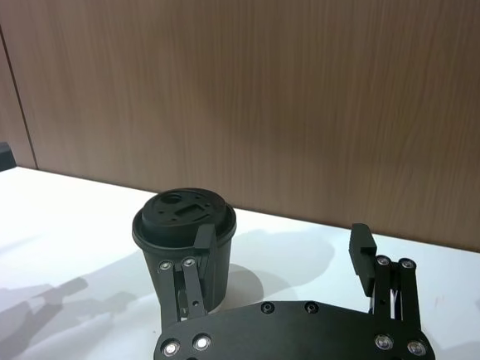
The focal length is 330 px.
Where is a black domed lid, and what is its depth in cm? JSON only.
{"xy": [170, 219], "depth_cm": 26.8}
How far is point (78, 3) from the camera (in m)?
0.455
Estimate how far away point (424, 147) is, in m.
0.376
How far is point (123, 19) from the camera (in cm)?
44.1
